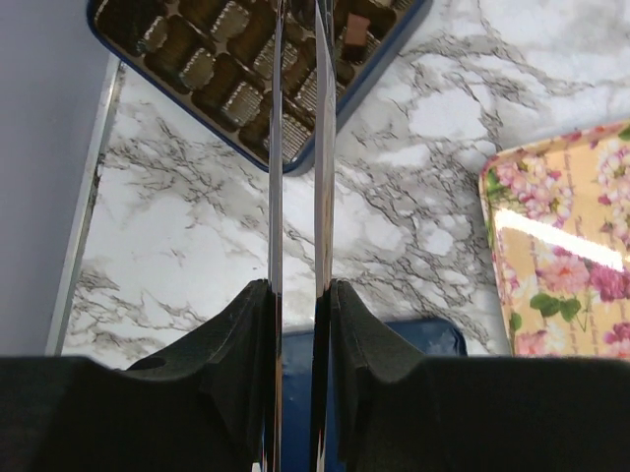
> Which side of the image would the floral tray seen at (554, 194) move toward on its way to the dark blue gridded box seen at (204, 51), the left or the right?
left
> Does a forward move of 50 cm take the gripper's fingertips past the dark blue gridded box seen at (204, 51)? Reply YES or NO.
YES
> If the robot picked up the dark blue gridded box seen at (204, 51) and carried it over to the floral tray seen at (554, 194), would it move up or down in the image?
down
